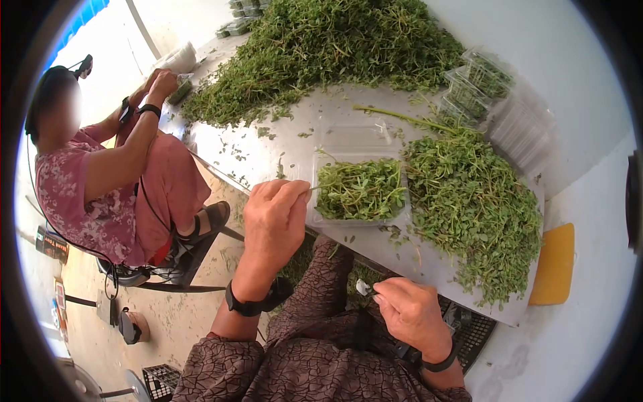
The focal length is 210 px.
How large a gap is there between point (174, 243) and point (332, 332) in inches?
24.31

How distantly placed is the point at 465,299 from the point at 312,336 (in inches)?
11.07

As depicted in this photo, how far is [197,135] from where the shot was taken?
388mm

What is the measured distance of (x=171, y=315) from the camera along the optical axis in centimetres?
84.6

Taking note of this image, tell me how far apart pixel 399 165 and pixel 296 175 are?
162 mm

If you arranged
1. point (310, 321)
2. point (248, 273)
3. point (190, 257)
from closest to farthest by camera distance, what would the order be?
point (248, 273)
point (310, 321)
point (190, 257)

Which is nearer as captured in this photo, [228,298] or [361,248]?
[228,298]

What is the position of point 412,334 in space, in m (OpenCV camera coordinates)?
(0.102, 0.162, 0.199)

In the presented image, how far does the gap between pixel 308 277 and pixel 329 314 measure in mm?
99

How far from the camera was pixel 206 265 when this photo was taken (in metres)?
0.988

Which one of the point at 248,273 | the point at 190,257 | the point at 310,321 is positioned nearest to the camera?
the point at 248,273

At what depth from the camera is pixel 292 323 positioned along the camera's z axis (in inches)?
15.55

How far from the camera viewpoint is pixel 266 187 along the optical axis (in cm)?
22.8

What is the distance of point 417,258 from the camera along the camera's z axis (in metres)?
0.271

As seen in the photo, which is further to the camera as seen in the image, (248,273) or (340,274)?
(340,274)

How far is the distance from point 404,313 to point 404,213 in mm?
147

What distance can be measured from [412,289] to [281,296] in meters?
0.185

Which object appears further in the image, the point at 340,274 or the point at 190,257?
the point at 190,257

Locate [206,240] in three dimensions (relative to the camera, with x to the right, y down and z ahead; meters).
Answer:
(-0.450, 0.142, 0.653)

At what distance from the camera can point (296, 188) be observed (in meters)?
0.231

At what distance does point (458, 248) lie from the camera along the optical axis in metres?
0.267

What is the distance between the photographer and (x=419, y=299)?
205 mm

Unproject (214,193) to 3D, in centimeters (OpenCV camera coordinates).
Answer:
(-70.8, -5.0, 113.3)
